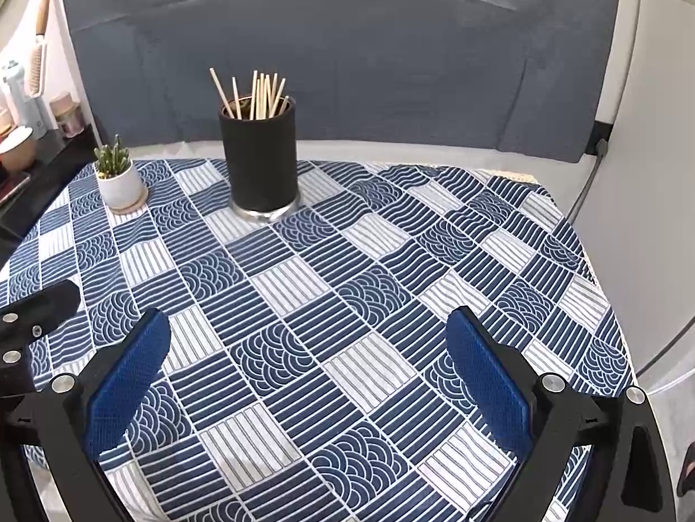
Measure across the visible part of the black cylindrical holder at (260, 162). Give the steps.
True size ≈ 10.1 cm
Edges: (226, 160), (296, 157)
Size in pixels = √((296 − 226)² + (160 − 157)²) = 70 px
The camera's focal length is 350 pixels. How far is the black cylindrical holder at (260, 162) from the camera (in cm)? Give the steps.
Distance from the camera = focal length × true size ÷ size in pixels = 350 × 10.1 ÷ 70 = 50.5 cm
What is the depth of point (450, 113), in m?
0.617
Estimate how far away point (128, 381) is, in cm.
8.3
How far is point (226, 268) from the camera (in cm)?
45.0
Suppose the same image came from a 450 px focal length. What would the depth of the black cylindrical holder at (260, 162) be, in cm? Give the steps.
Distance from the camera = focal length × true size ÷ size in pixels = 450 × 10.1 ÷ 70 = 64.9 cm
